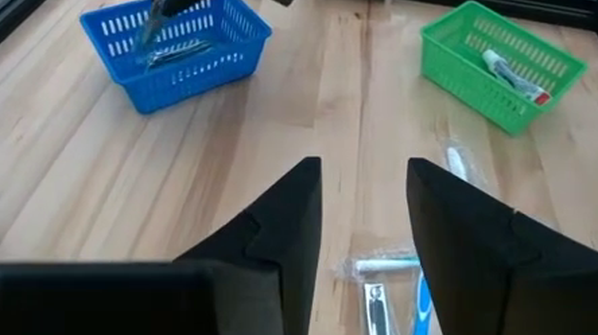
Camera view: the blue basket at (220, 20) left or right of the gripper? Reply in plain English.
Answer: Left!
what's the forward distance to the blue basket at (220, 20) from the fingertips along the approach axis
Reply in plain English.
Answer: Close to 40.9 cm.
